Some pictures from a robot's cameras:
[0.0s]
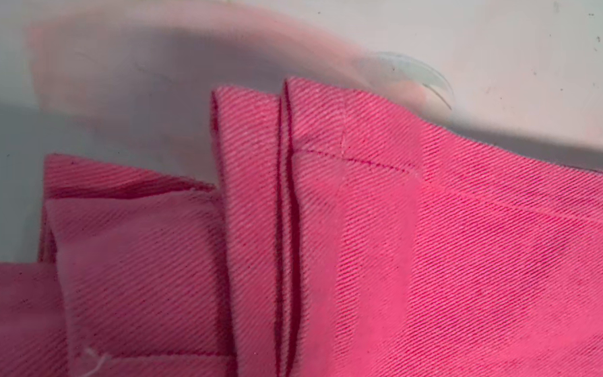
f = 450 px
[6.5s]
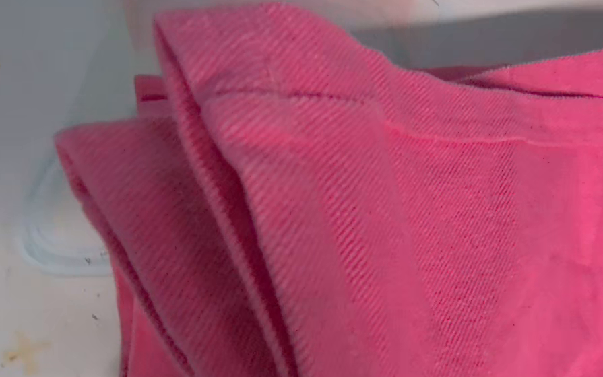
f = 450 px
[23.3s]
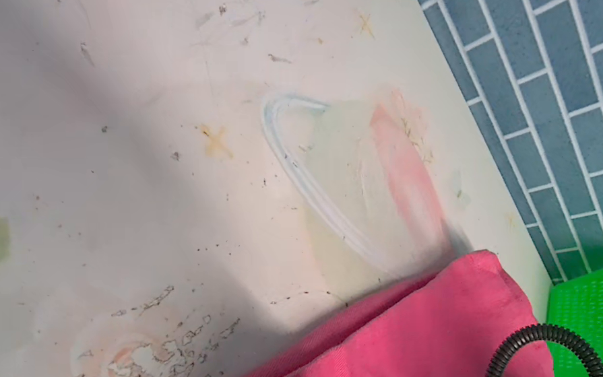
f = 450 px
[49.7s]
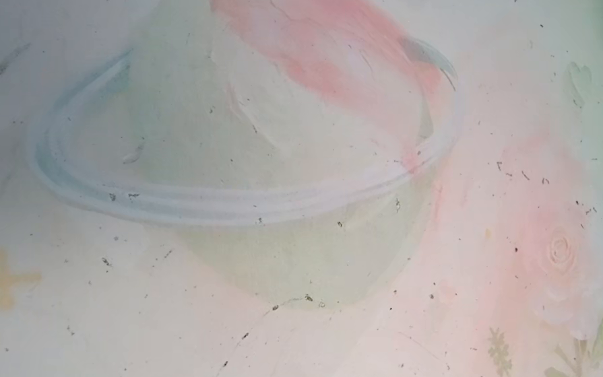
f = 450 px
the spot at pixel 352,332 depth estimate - 0.264 metres
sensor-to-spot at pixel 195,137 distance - 0.255 metres
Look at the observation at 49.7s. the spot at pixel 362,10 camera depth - 0.324 metres
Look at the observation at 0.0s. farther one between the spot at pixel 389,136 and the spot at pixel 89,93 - The spot at pixel 89,93
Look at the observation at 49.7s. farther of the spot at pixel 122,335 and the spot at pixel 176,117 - The spot at pixel 176,117
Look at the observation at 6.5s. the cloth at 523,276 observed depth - 0.209 metres
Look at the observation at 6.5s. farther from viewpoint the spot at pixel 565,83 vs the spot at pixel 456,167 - The spot at pixel 565,83
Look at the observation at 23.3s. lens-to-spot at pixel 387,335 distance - 0.333 metres
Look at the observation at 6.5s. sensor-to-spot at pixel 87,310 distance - 0.254 metres
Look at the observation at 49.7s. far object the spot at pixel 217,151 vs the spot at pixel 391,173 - The spot at pixel 391,173
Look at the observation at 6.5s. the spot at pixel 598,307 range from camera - 0.236 metres
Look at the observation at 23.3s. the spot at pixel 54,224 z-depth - 0.218 metres
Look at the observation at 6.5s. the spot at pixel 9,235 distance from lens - 0.262 metres
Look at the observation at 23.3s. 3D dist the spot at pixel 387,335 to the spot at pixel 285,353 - 0.094 metres
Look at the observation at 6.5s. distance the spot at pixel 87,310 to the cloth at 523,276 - 0.230 metres
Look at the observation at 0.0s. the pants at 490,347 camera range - 0.167 metres
